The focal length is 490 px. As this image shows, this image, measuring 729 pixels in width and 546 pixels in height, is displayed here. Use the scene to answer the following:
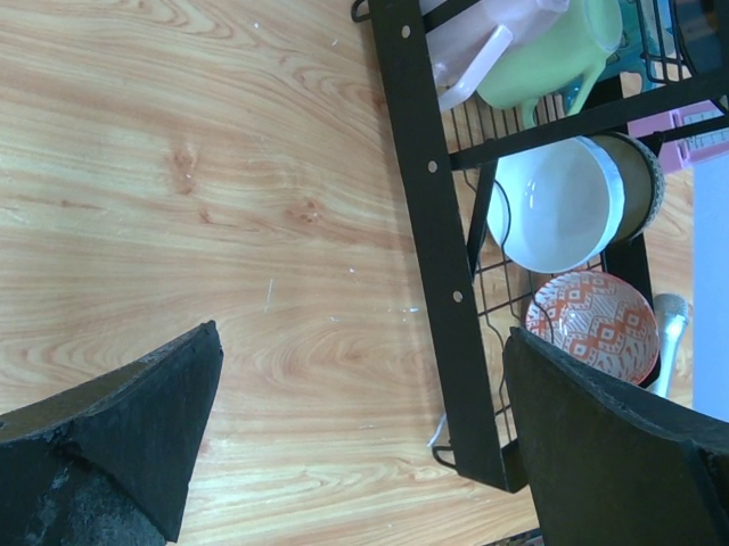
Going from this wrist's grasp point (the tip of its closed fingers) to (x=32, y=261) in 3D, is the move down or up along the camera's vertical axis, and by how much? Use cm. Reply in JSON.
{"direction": "up", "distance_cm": 2.5}

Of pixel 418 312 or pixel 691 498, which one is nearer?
pixel 691 498

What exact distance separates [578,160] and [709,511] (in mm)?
365

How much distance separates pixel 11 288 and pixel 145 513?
0.210 meters

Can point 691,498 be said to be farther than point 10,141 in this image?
No

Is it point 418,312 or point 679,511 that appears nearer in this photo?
point 679,511

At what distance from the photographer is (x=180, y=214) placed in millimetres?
301

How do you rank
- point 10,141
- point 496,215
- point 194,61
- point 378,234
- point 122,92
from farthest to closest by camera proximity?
point 496,215
point 378,234
point 194,61
point 122,92
point 10,141

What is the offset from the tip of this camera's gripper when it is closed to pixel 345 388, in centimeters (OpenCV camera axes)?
(-1.3, 6.7, 21.8)

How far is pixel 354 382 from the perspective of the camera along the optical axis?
372 millimetres

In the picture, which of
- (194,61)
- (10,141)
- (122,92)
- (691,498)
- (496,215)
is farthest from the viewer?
(496,215)

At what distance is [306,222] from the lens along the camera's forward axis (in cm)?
35.4

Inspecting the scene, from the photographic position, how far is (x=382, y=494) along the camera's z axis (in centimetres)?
38.2

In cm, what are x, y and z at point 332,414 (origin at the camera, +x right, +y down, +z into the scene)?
(-2.4, 10.4, 35.9)

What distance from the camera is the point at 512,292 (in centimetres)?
48.2

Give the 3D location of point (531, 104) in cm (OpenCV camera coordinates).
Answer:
(14.7, -14.9, 43.3)

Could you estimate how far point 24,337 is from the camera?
0.252m

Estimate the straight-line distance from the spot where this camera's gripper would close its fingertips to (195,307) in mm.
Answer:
187

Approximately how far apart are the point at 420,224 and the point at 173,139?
180mm

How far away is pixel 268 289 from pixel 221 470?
0.119 m

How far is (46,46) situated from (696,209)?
36.42 inches

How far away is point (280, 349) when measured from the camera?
337 millimetres

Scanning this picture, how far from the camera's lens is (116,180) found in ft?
0.922

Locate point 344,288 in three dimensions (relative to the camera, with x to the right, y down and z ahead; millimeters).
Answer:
(-15, 12, 371)

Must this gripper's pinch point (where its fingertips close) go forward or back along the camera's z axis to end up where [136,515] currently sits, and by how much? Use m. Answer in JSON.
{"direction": "back", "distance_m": 0.058}

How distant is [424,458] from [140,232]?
0.929 ft

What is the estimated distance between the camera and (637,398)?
9.1 cm
